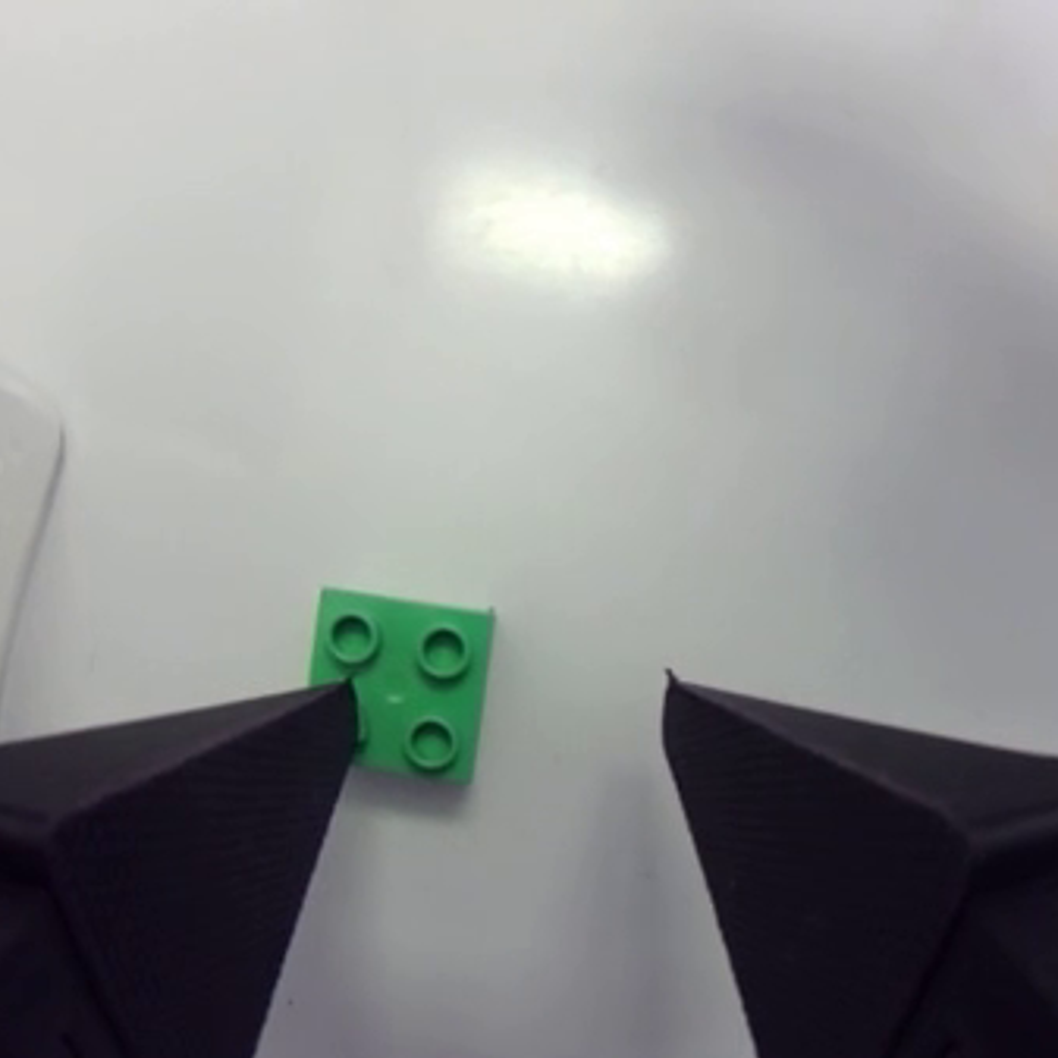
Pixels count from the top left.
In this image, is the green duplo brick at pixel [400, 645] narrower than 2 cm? No.
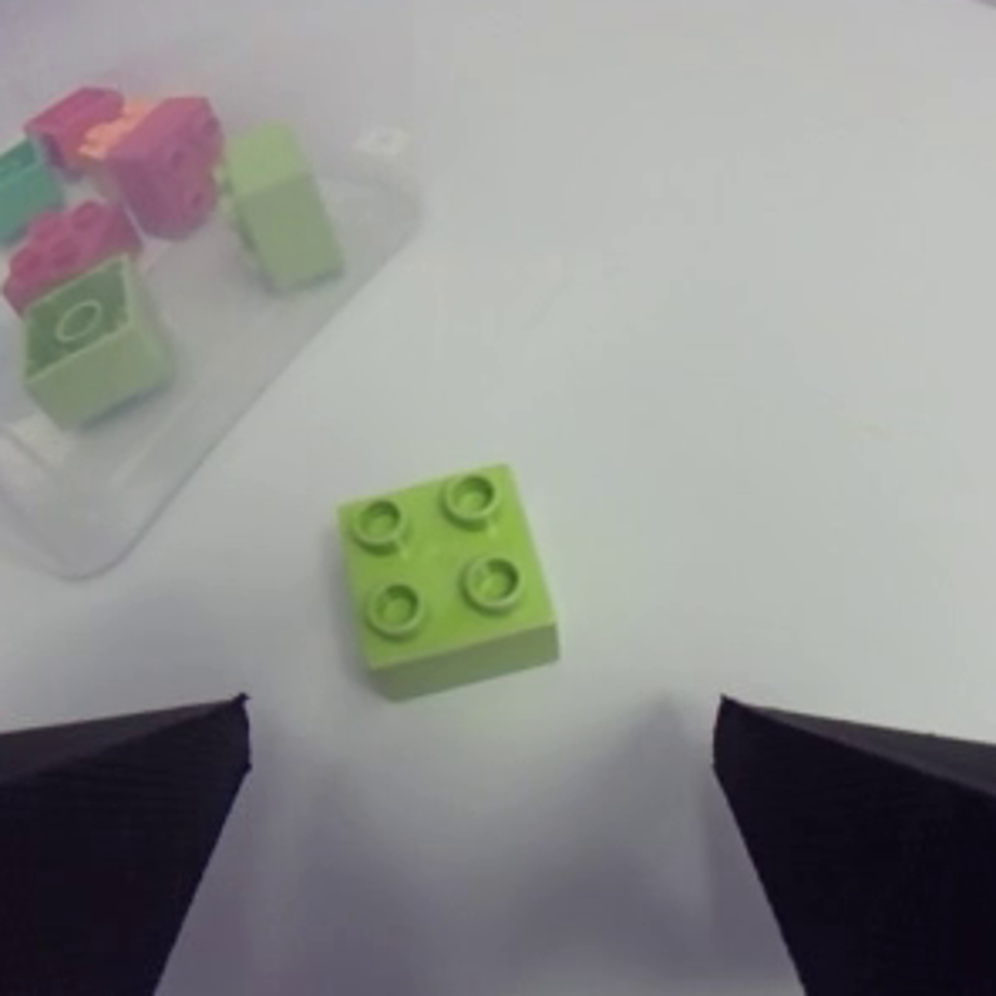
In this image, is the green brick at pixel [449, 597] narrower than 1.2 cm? No.
